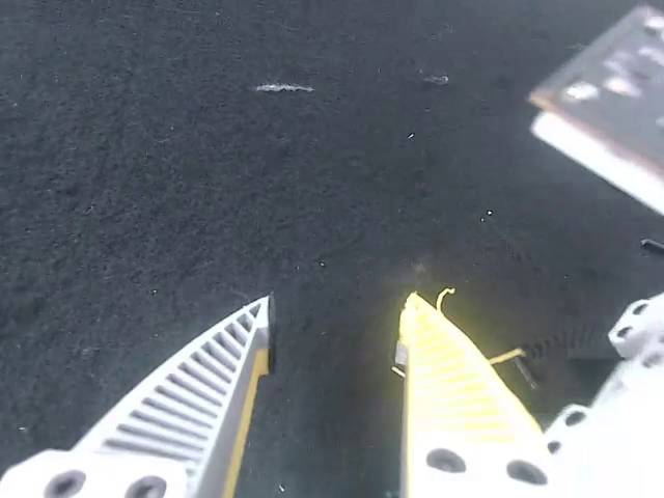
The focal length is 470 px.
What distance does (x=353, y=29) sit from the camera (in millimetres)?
317

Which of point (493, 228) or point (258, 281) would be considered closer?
point (258, 281)

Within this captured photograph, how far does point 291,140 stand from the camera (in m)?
0.254

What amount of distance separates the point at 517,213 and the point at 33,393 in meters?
0.225

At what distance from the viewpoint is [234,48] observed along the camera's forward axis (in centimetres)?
29.3

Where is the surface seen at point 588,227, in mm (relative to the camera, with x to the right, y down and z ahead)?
(136, -7, 240)

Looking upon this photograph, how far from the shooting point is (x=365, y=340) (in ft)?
0.637

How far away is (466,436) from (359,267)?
0.447ft

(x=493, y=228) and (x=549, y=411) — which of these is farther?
(x=493, y=228)

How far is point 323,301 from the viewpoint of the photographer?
0.202m

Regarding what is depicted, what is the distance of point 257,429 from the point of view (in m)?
0.172

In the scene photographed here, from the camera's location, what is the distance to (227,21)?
308mm

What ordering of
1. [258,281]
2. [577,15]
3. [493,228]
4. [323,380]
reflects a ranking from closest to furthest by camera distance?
[323,380]
[258,281]
[493,228]
[577,15]

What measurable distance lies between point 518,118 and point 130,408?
0.884 ft

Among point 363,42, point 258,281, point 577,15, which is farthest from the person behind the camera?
point 577,15

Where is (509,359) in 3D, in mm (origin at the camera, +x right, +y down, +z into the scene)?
(78, 49, 196)

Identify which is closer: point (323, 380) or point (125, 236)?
point (323, 380)

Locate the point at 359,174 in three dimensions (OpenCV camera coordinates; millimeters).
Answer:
(20, -35, 245)

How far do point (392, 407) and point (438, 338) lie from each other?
91 millimetres

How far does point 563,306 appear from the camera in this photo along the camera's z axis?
0.697 ft

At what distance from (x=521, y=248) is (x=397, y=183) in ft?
0.222

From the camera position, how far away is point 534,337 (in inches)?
7.96

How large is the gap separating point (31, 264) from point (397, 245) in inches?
6.24
